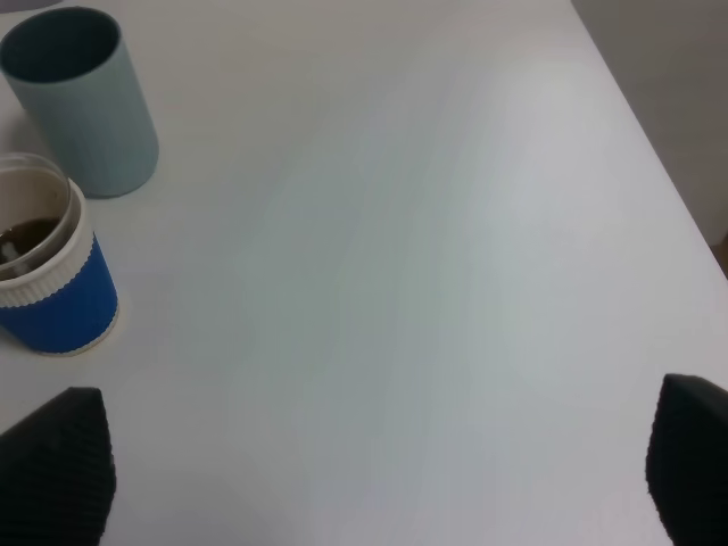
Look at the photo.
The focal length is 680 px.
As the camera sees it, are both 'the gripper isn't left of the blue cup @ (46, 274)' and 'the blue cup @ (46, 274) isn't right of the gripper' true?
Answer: yes
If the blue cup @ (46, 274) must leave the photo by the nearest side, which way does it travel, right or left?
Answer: left
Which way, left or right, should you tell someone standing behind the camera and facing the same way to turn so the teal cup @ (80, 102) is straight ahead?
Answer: left
